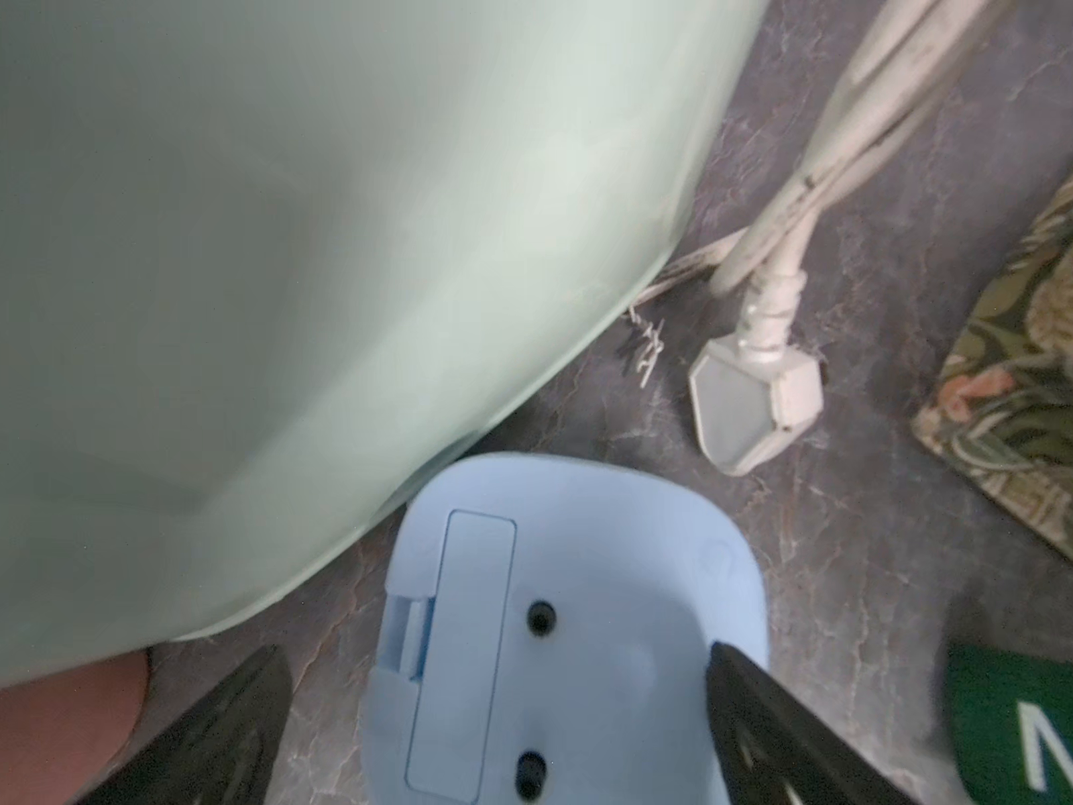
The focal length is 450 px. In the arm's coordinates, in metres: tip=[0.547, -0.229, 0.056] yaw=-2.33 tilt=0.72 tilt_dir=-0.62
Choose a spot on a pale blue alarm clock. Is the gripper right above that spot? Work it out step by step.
Pale blue alarm clock: at (563, 627)
Where the gripper would land: (501, 654)
Gap right in the picture ≈ 0.014 m
Gap up in the picture ≈ 0.006 m
Picture right, in the arm's axes = (cos(yaw), sin(yaw)) = (cos(-2.33), sin(-2.33)) = (-0.688, -0.725)
Picture up, in the arm's axes = (-sin(yaw), cos(yaw)) = (0.725, -0.688)
Move = gap right * picture right + gap up * picture up = 0.014 * (-0.688, -0.725) + 0.006 * (0.725, -0.688) = (-0.005, -0.014) m
Target = tip + move = (0.547, -0.229) + (-0.005, -0.014) = (0.542, -0.243) m
Distance to move = sqrt((-0.005)^2 + (-0.014)^2) = 0.015 m
Lined up (within 0.02 m)? 0.015 < 0.02, so yes
